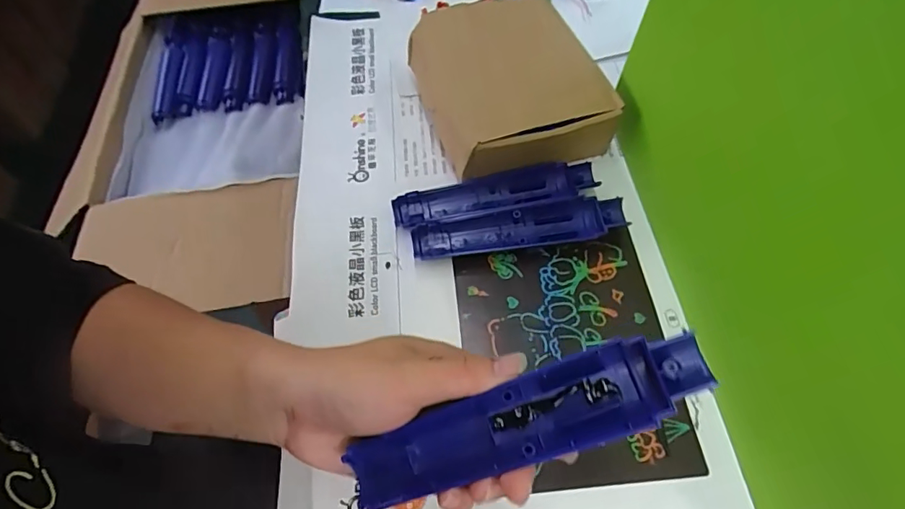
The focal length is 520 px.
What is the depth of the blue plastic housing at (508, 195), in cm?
43.0
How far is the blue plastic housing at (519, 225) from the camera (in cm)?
42.3
